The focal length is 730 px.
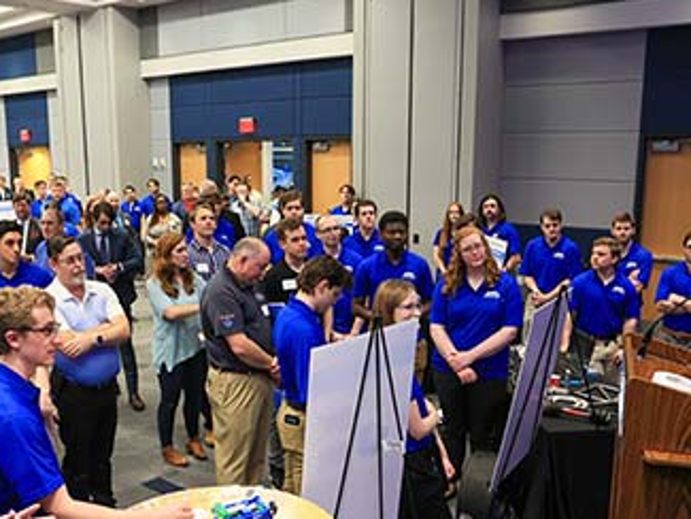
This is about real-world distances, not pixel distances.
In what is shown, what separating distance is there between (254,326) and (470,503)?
4.86 feet

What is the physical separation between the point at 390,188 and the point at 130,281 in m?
4.17

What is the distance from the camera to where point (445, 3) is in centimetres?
878

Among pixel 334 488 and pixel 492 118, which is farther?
pixel 492 118

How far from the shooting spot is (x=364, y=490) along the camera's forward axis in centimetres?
294

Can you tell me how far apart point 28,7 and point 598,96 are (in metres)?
9.37

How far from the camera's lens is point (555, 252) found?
247 inches

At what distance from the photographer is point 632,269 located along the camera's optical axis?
18.3 feet

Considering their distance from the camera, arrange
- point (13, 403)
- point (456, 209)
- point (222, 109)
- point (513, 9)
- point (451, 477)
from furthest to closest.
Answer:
1. point (222, 109)
2. point (513, 9)
3. point (456, 209)
4. point (451, 477)
5. point (13, 403)

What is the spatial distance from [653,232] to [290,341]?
21.4ft

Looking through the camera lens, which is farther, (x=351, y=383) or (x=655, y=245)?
(x=655, y=245)

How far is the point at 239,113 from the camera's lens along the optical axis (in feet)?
39.8

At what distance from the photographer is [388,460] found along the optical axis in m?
2.96

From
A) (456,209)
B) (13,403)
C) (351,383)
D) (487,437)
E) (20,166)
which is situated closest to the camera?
(13,403)

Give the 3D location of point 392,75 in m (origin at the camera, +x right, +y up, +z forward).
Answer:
(0.57, 2.23, 9.27)

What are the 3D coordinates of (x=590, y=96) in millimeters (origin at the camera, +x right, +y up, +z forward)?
(2787, 1826, 8604)

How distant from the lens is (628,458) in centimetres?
210

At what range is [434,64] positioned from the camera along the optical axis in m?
8.91

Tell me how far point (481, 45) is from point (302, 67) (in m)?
3.37

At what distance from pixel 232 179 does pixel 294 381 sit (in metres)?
8.02

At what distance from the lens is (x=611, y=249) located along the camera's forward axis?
16.6 feet

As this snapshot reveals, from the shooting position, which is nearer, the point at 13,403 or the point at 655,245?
the point at 13,403

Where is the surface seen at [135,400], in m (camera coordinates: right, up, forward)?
(-1.73, -1.17, 5.92)
